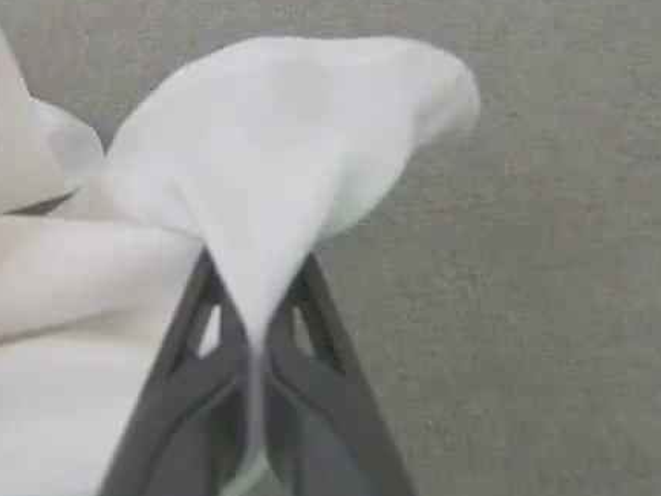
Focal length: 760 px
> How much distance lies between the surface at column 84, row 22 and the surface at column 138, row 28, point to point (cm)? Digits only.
2.5
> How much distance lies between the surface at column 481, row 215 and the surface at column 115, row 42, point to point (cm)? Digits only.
16.2
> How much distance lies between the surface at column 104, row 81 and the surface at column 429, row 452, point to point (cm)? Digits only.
17.8
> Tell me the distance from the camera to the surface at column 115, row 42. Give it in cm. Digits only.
29.6
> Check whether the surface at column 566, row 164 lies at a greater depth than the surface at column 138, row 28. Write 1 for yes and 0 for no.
0
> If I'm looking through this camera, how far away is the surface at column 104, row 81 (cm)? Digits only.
28.0
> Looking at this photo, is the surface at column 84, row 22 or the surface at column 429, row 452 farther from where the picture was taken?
surface at column 84, row 22
